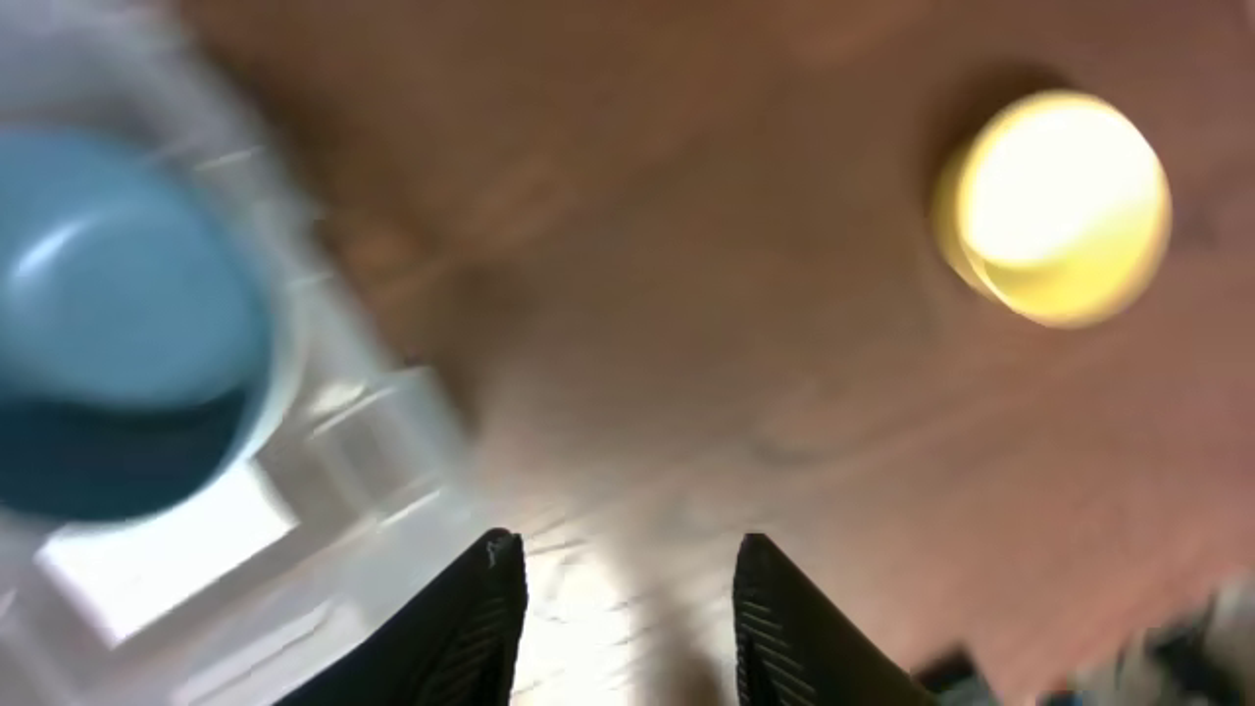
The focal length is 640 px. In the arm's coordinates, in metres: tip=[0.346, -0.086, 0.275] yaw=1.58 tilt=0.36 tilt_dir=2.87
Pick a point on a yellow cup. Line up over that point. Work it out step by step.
Yellow cup: at (1052, 206)
Spot straight below the gripper: (574, 370)
Gap right in the picture ≈ 0.292 m
Gap up in the picture ≈ 0.101 m
Picture right, in the arm's axes = (cos(yaw), sin(yaw)) = (cos(1.58), sin(1.58)) = (-0.009, 1.000)
Picture up, in the arm's axes = (-sin(yaw), cos(yaw)) = (-1.000, -0.009)
Move = gap right × picture right + gap up × picture up = 0.292 × (-0.009, 1.000) + 0.101 × (-1.000, -0.009) = (-0.104, 0.291) m
Target = tip + move = (0.346, -0.086) + (-0.104, 0.291) = (0.242, 0.205) m
Distance to move = √((-0.104)² + 0.291²) = 0.309 m
Lined up already (within 0.02 m)? 0.309 ≥ 0.02, so no
